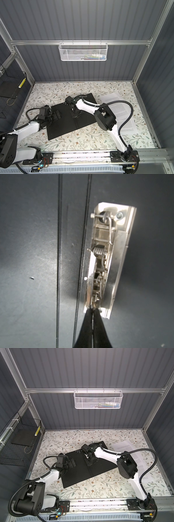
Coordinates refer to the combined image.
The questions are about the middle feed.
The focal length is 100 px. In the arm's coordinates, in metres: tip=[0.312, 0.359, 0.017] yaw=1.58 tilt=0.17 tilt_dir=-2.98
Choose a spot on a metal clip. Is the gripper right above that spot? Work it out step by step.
Metal clip: at (107, 258)
Spot straight below the gripper: (93, 308)
Gap right in the image ≈ 0.012 m
Gap up in the image ≈ 0.051 m
Image right, in the arm's axes = (cos(yaw), sin(yaw)) = (cos(1.58), sin(1.58)) = (-0.009, 1.000)
Image up, in the arm's axes = (-sin(yaw), cos(yaw)) = (-1.000, -0.009)
Move = gap right × image right + gap up × image up = 0.012 × (-0.009, 1.000) + 0.051 × (-1.000, -0.009) = (-0.051, 0.012) m
New position = tip + move = (0.312, 0.359) + (-0.051, 0.012) = (0.261, 0.371) m
Length of the move = √((-0.051)² + 0.012²) = 0.052 m
Lined up (within 0.02 m)? 0.052 ≥ 0.02, so no
